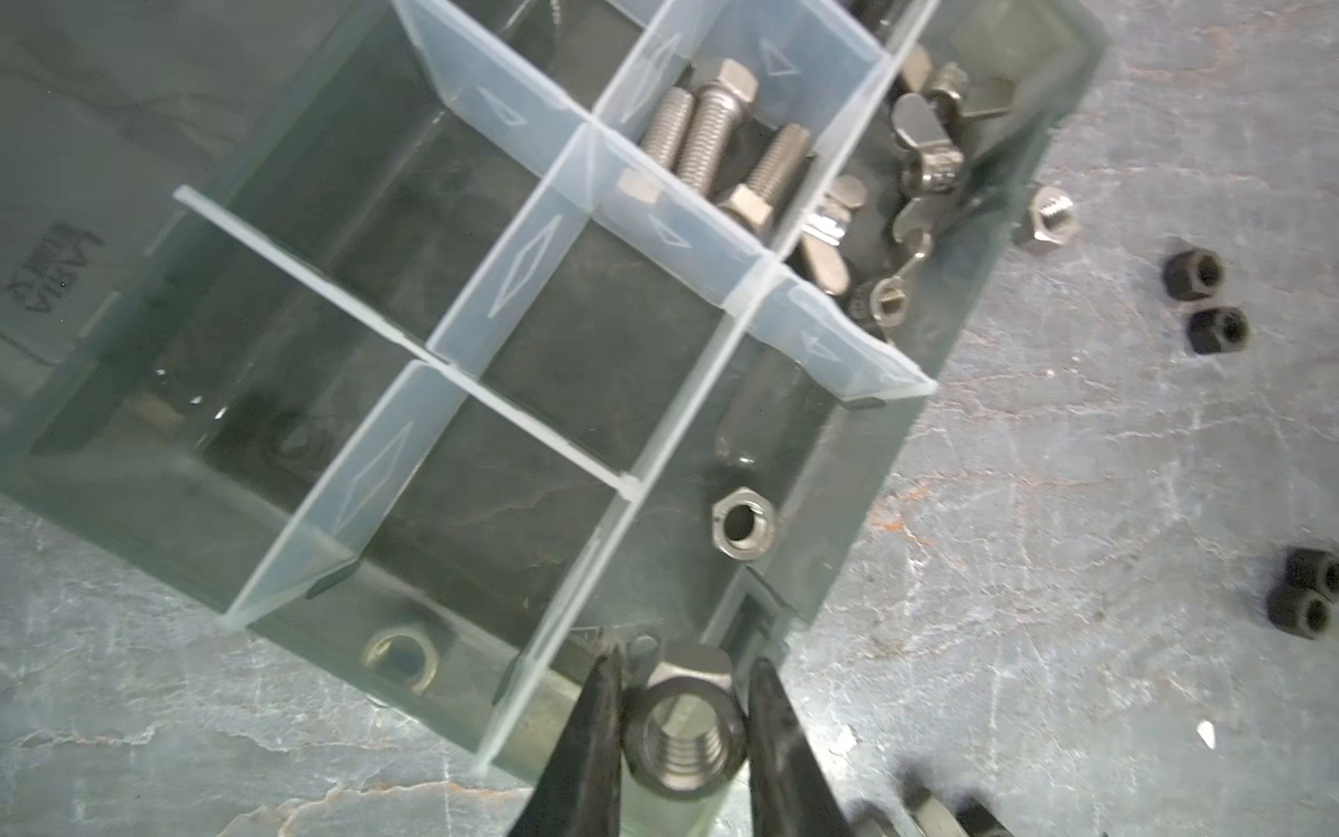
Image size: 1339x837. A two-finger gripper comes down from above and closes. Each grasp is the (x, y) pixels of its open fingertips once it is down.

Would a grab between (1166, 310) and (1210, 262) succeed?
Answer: Yes

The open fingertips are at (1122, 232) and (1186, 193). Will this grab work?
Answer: No

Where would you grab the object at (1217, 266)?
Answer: [[1139, 299], [1220, 241]]

